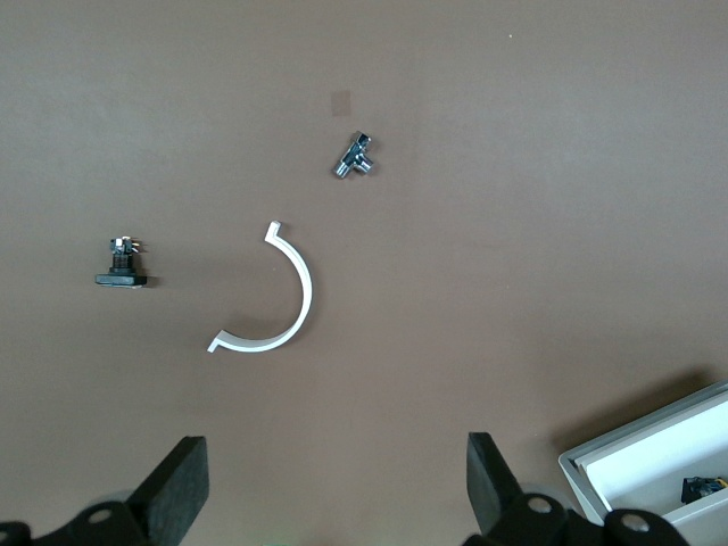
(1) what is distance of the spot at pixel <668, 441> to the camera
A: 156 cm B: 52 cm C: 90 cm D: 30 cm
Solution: B
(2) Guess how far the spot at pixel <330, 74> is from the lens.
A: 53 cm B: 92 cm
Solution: A
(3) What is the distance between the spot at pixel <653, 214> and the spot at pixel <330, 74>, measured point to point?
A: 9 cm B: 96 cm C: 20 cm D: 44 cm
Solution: D
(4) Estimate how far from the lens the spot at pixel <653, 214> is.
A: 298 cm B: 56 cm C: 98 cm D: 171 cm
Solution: B
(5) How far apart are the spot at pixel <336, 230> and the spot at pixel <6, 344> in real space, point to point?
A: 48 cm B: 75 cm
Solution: A
